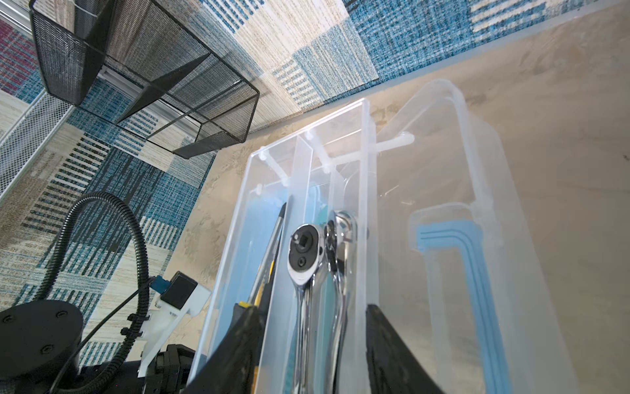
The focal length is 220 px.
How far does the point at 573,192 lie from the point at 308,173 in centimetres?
21.7

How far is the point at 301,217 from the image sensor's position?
0.492 feet

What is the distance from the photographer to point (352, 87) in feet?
1.45

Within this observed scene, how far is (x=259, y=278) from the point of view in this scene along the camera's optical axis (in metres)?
0.14

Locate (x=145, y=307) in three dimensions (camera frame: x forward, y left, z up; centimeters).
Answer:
(23.7, 17.8, -11.4)

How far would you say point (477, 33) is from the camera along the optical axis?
0.30 m

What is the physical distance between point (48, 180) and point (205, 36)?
1.689 ft

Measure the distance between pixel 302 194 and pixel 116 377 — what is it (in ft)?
0.82

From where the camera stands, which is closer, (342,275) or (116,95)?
(342,275)

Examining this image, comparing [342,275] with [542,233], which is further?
[542,233]

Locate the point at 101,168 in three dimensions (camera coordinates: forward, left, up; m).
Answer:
(0.612, 0.579, 0.065)

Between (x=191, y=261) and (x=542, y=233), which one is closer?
(x=542, y=233)

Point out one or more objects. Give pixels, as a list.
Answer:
- lid [511,238]
- clear tray [247,227]

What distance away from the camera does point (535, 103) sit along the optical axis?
223 mm

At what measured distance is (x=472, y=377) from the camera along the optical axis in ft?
0.57

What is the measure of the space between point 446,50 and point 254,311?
0.42 meters

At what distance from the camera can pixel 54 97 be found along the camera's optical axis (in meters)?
0.53

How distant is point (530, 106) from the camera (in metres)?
0.23
